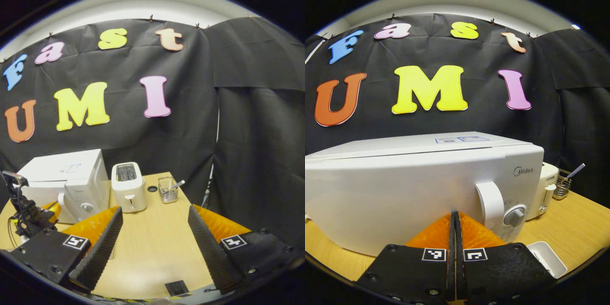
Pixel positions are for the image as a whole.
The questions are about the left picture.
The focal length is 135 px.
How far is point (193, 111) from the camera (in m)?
0.830
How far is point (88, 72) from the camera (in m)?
0.627
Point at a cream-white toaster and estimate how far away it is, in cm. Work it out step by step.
Position in the image: (129, 186)
Opposite edges: (111, 188), (143, 186)
Span in the image = sqrt((143 - 111)**2 + (188 - 186)**2) = 32 px
True span ~ 12.3 cm
Distance from the camera = focal length * true span / span in the image = 135 * 12.3 / 32 = 51.9 cm
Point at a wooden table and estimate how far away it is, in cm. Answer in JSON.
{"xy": [154, 246], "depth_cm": 36.7}
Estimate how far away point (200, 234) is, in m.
0.095
